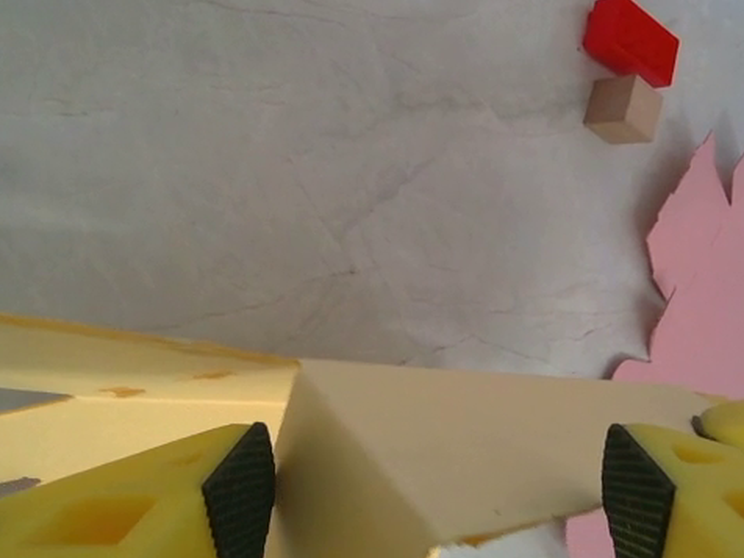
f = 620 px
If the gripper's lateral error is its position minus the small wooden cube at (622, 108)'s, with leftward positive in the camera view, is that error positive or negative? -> positive
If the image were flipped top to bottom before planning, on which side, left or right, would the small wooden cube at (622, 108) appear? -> right
